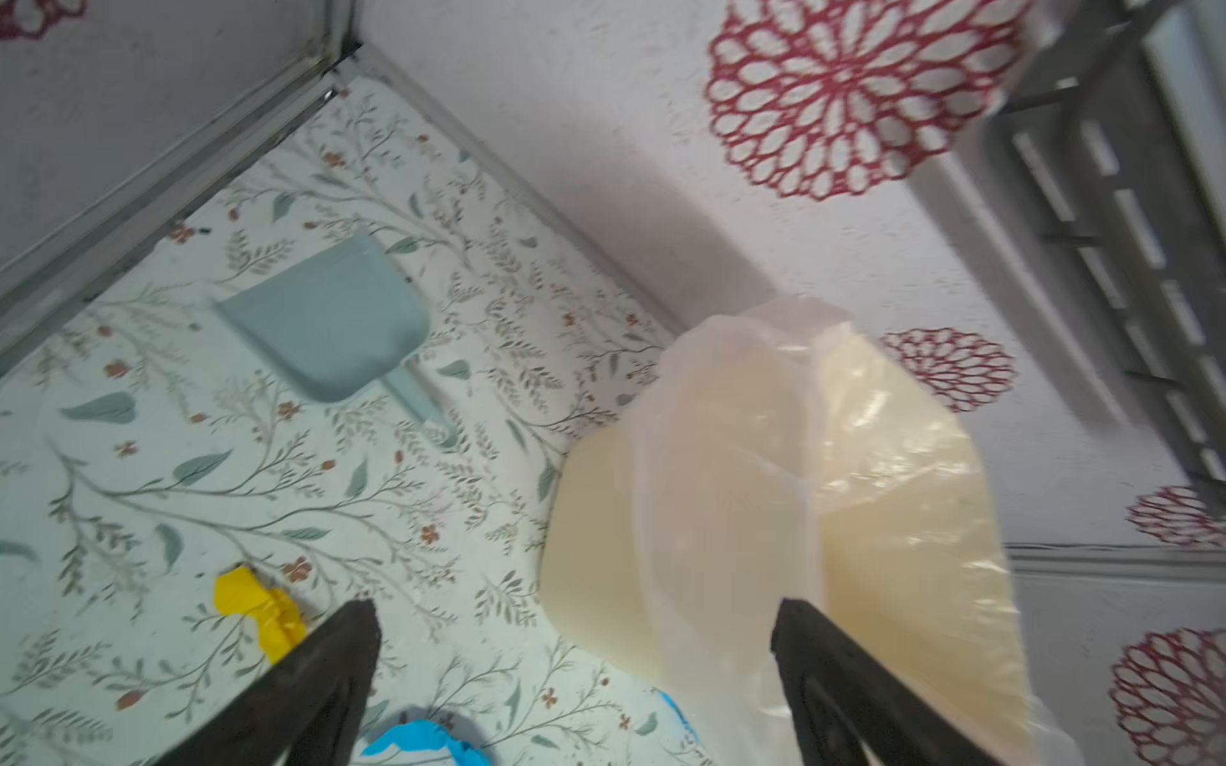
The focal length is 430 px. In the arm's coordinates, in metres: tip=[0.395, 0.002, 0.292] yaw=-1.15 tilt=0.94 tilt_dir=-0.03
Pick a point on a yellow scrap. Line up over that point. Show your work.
Yellow scrap: pixel (255, 601)
Spot straight below the gripper: (375, 574)
Gap right in the picture ≈ -0.072 m
Gap up in the picture ≈ -0.014 m
Picture right, in the arm's axes = (cos(yaw), sin(yaw)) = (cos(-1.15), sin(-1.15)) = (0.408, -0.913)
Picture up, in the arm's axes = (-sin(yaw), cos(yaw)) = (0.913, 0.408)
Move = gap right × picture right + gap up × picture up = -0.072 × (0.408, -0.913) + (-0.014) × (0.913, 0.408) = (-0.042, 0.060) m
New position = tip + move = (0.395, 0.002) + (-0.042, 0.060) = (0.353, 0.062) m
Length of the move = √((-0.042)² + 0.060²) = 0.073 m
Lined up already (within 0.02 m)? 0.073 ≥ 0.02, so no
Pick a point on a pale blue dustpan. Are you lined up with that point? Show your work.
Pale blue dustpan: pixel (331, 319)
Spot straight below the gripper: (375, 574)
Gap right in the picture ≈ -0.060 m
Gap up in the picture ≈ 0.182 m
Picture right, in the arm's axes = (cos(yaw), sin(yaw)) = (cos(-1.15), sin(-1.15)) = (0.408, -0.913)
Picture up, in the arm's axes = (-sin(yaw), cos(yaw)) = (0.913, 0.408)
Move = gap right × picture right + gap up × picture up = -0.060 × (0.408, -0.913) + 0.182 × (0.913, 0.408) = (0.142, 0.129) m
New position = tip + move = (0.395, 0.002) + (0.142, 0.129) = (0.537, 0.131) m
Length of the move = √(0.142² + 0.129²) = 0.192 m
Lined up (within 0.02 m)? 0.192 ≥ 0.02, so no
